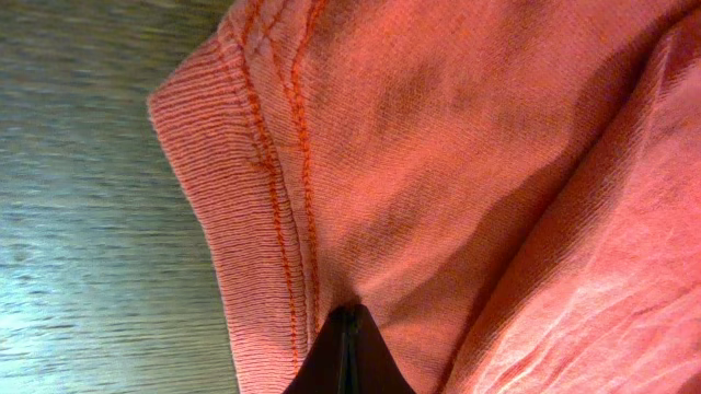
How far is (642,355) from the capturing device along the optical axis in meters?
0.145

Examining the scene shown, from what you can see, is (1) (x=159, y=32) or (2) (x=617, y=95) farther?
(2) (x=617, y=95)

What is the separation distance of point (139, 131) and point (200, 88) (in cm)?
1.5

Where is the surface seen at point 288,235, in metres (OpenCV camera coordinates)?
(-0.014, 0.009, 0.081)

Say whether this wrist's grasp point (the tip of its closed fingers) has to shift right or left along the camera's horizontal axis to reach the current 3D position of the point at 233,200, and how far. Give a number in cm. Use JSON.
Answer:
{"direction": "left", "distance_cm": 2.4}

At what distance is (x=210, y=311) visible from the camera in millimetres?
87

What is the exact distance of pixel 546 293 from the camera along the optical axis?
0.339ft

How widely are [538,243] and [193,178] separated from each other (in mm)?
92

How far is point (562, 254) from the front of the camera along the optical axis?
0.323ft

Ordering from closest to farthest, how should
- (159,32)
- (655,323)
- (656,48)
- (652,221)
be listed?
(159,32) < (656,48) < (652,221) < (655,323)

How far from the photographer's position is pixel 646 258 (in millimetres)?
118

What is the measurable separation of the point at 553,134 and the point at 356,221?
5.7 cm

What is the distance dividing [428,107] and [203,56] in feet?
0.153

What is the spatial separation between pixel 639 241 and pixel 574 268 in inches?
1.31

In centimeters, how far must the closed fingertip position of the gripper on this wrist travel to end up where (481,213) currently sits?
4.7

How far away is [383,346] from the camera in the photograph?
7.0 cm

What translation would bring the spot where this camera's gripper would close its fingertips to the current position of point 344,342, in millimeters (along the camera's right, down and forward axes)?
(0, -4, -23)

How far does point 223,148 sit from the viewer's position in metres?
0.071

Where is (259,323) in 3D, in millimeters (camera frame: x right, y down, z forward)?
(-23, 32, 89)

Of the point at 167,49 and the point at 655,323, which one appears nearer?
the point at 167,49

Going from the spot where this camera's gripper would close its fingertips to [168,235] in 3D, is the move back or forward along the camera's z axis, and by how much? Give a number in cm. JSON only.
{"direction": "back", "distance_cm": 1.9}

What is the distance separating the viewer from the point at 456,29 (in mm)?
74

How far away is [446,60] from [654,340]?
14.9 centimetres

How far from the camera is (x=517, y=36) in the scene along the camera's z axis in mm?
79

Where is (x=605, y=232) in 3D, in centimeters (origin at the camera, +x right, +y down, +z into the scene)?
(7.3, 1.0, 10.1)

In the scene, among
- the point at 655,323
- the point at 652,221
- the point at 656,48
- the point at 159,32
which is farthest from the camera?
the point at 655,323

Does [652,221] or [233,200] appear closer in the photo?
[233,200]
